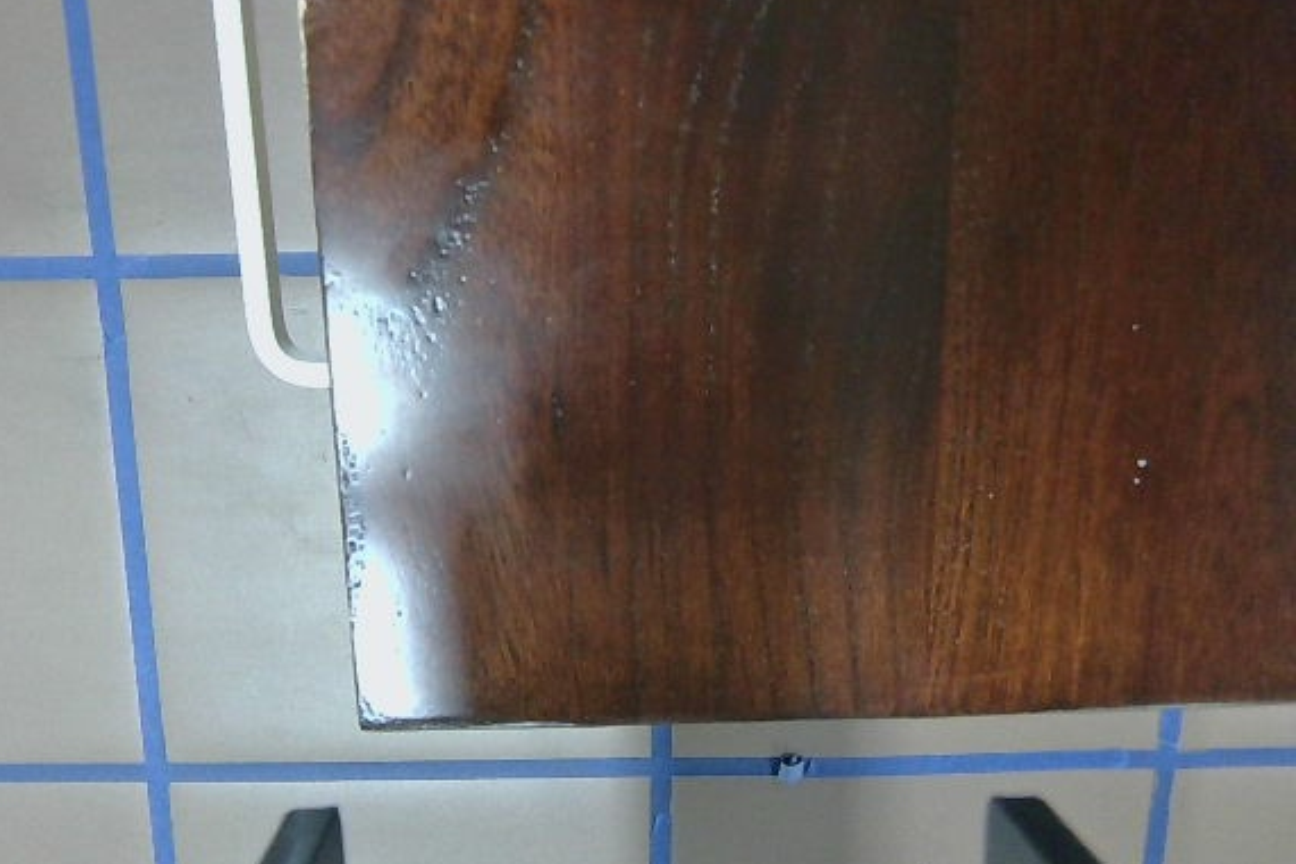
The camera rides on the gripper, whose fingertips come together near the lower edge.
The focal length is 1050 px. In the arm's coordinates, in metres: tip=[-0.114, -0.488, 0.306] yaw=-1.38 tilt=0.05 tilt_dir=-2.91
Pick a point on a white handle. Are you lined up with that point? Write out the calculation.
White handle: pixel (268, 336)
Spot straight below the gripper: (627, 612)
Offset right in the picture ≈ -0.098 m
Offset up in the picture ≈ 0.068 m
Picture right, in the arm's axes = (cos(yaw), sin(yaw)) = (cos(-1.38), sin(-1.38)) = (0.190, -0.982)
Picture up, in the arm's axes = (-sin(yaw), cos(yaw)) = (0.982, 0.190)
Move = offset right × picture right + offset up × picture up = -0.098 × (0.190, -0.982) + 0.068 × (0.982, 0.190) = (0.048, 0.109) m
New position = tip + move = (-0.114, -0.488) + (0.048, 0.109) = (-0.066, -0.379) m
Length of the move = √(0.048² + 0.109²) = 0.119 m
Lined up (within 0.02 m)? 0.119 ≥ 0.02, so no
